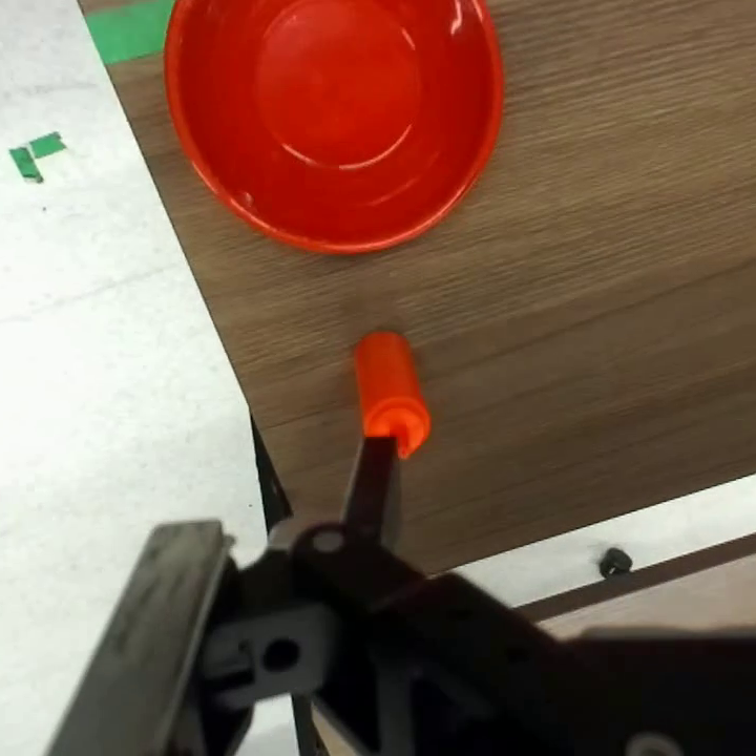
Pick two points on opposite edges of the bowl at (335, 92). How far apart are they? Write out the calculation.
Actual size ≈ 15.3 cm
Opposite edges: (174, 127), (498, 127)
Size in pixels = 498 − 174 = 324 px
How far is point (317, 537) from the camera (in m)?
0.114
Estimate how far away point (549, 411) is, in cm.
52.3
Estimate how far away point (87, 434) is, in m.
1.185
